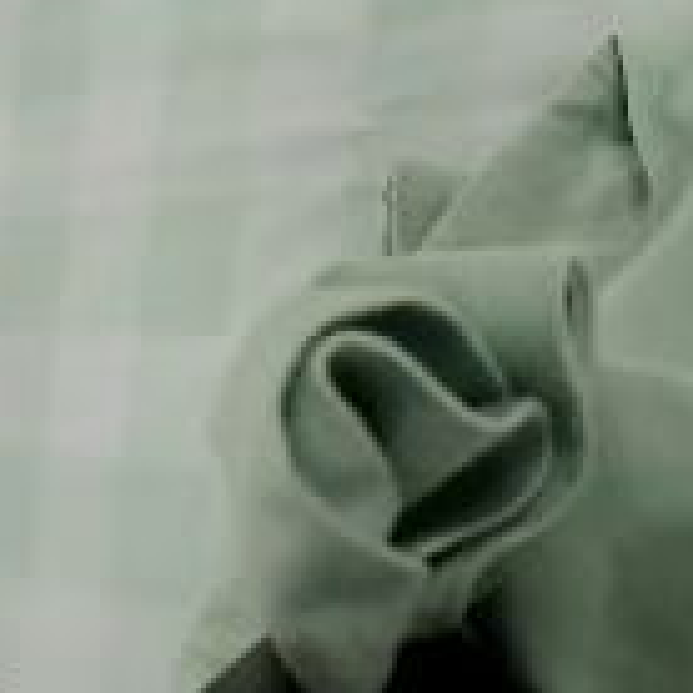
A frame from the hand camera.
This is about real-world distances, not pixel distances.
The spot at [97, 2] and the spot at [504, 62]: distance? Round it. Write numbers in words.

Seventeen centimetres

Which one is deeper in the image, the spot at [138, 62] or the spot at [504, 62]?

The spot at [138, 62]

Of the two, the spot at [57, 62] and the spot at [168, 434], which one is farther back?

The spot at [57, 62]

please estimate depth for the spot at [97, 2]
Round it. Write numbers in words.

Thirty-nine centimetres

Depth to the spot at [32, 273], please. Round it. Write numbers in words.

Forty centimetres

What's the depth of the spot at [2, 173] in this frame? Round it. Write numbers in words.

Forty-two centimetres

